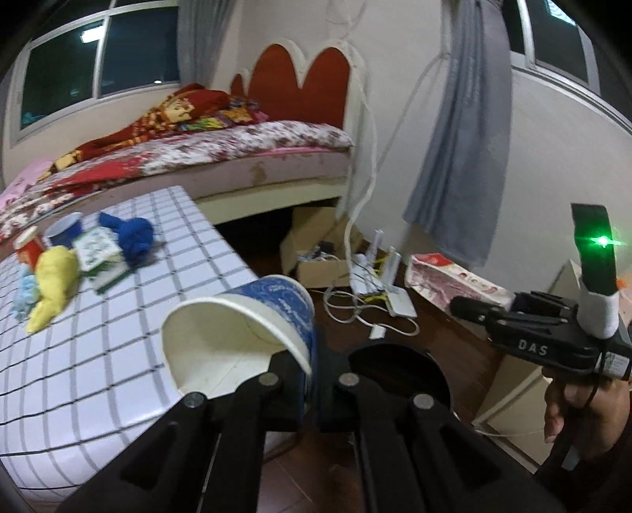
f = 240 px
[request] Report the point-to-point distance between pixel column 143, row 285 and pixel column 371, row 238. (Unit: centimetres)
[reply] ~95.6 cm.
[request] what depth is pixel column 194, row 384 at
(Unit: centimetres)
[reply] ~11.8 cm.
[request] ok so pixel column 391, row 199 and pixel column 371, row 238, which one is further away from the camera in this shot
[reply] Pixel column 371, row 238.
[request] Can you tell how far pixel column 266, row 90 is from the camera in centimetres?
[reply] ~116.2 cm.
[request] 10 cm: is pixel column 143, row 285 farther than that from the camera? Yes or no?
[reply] Yes.
